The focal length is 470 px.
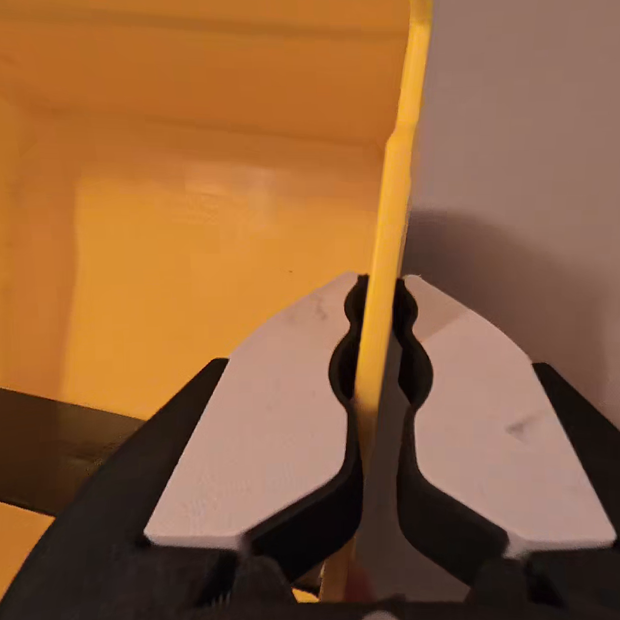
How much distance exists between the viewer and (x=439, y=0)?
0.24 m

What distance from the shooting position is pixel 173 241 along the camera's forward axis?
21.7 cm

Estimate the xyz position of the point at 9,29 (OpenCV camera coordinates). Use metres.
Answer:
(-0.093, -0.089, 0.169)

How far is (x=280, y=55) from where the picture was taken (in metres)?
0.14

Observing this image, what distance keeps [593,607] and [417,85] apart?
9.9 cm

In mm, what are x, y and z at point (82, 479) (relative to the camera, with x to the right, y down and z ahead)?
(-72, 56, 169)

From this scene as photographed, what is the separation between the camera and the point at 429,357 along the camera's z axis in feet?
0.30

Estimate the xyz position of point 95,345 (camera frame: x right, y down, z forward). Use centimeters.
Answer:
(-9.3, 1.6, 23.2)

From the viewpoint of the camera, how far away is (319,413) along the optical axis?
83 millimetres

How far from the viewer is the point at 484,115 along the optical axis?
0.728ft

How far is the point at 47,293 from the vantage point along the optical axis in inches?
9.45

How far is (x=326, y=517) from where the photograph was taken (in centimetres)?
7.1

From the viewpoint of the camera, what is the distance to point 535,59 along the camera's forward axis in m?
0.22
